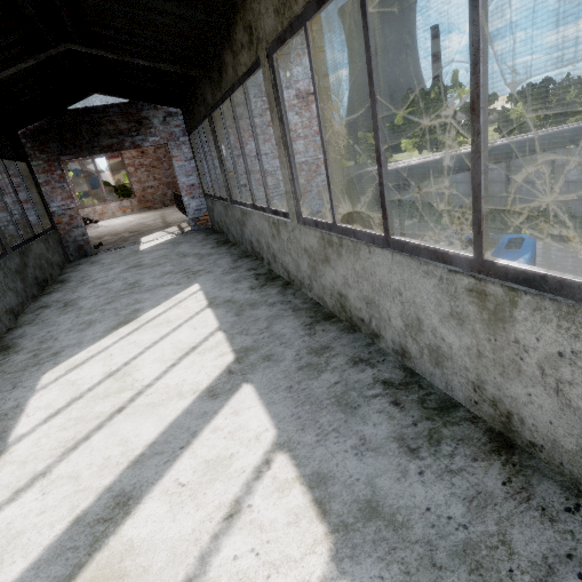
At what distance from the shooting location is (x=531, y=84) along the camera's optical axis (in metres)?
27.6

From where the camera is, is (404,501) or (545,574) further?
(404,501)

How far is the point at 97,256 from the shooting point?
345 inches

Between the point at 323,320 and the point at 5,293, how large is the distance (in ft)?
14.9

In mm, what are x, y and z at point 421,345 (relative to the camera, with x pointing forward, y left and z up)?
(2245, -809, -337)

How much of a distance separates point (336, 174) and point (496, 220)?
16347 mm

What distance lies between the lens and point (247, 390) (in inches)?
101

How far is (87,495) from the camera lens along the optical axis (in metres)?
1.98

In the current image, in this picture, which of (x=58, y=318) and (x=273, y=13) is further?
(x=58, y=318)

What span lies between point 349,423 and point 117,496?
1268mm

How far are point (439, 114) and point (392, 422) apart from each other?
1261 inches

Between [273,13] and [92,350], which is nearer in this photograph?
[273,13]

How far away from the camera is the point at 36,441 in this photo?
8.21 ft

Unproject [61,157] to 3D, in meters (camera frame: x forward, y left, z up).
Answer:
(8.27, 5.12, 3.00)

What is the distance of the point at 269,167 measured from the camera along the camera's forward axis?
9.94m

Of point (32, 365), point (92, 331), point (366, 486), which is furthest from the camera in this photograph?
point (92, 331)

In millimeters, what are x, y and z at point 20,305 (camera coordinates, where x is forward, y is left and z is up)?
(5443, 3925, -209)

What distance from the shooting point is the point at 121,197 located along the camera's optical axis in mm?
36185

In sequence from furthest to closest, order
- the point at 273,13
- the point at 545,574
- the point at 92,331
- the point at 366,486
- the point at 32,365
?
the point at 92,331
the point at 32,365
the point at 273,13
the point at 366,486
the point at 545,574

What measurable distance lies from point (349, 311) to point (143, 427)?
1.75 metres

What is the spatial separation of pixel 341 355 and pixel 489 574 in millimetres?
1597

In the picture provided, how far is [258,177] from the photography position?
992 centimetres

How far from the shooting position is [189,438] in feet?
7.32
